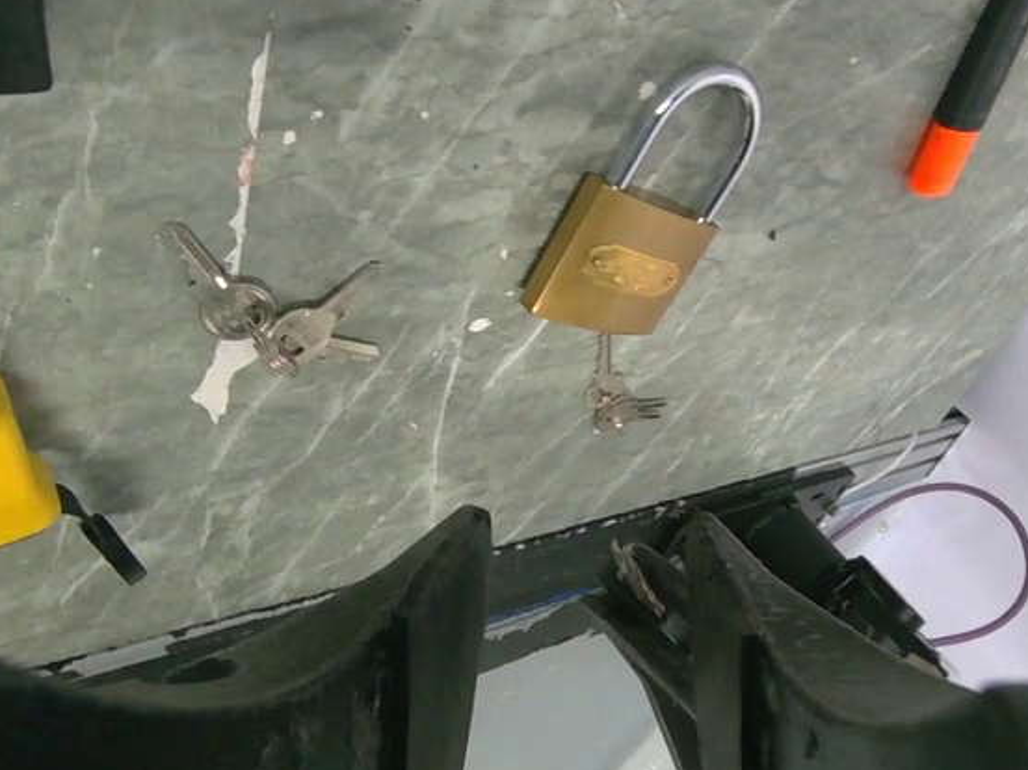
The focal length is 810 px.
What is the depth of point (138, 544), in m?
0.26
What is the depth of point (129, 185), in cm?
18.2
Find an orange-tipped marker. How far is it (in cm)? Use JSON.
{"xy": [1002, 25], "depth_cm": 32.3}
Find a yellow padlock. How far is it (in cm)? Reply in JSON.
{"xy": [625, 248], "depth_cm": 27.1}
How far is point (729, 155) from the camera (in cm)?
29.6
